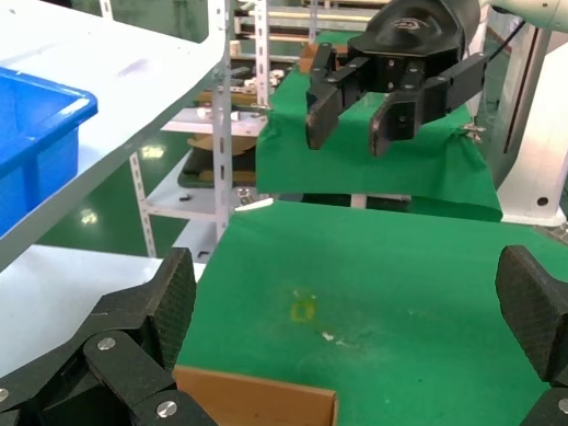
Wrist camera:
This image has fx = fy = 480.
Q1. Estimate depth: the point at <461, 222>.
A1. 86.5 cm

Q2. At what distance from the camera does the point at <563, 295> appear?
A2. 11.6 cm

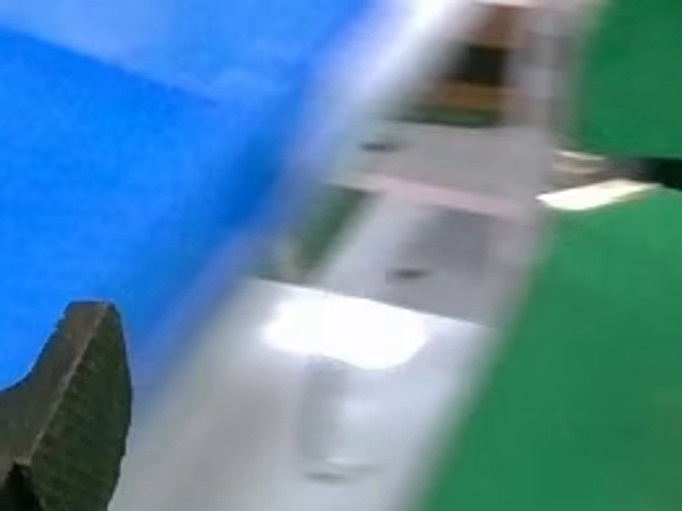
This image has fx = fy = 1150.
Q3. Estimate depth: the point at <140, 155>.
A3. 39.3 cm

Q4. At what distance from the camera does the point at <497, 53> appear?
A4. 211.9 cm

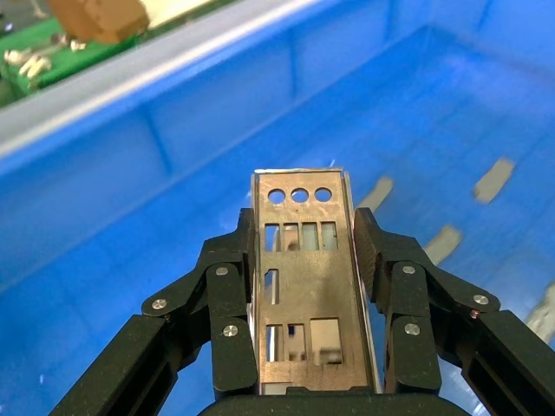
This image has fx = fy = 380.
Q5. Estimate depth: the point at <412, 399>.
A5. 6.9 cm

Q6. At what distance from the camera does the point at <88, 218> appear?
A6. 22.8 cm

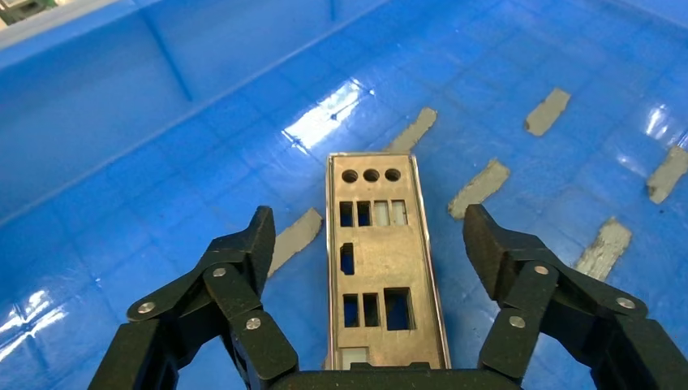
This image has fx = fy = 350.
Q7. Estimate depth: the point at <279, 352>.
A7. 7.9 cm

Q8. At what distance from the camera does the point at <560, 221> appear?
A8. 17.5 cm

